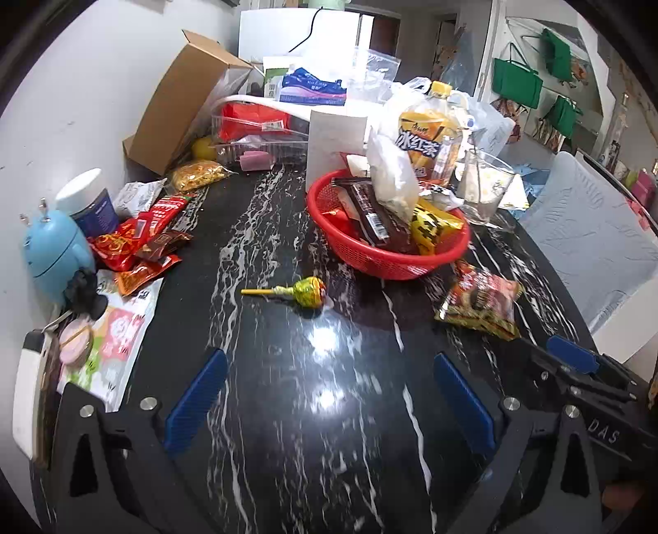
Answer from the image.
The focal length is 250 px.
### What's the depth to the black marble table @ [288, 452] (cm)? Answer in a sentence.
The black marble table @ [288, 452] sits about 14 cm away.

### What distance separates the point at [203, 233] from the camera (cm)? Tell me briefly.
28 cm.

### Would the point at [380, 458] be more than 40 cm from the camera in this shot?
No

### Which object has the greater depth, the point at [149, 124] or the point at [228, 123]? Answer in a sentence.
That's the point at [228, 123].

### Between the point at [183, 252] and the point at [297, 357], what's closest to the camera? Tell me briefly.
The point at [297, 357], I think.

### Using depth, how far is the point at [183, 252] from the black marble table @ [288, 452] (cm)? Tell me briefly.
~23 cm

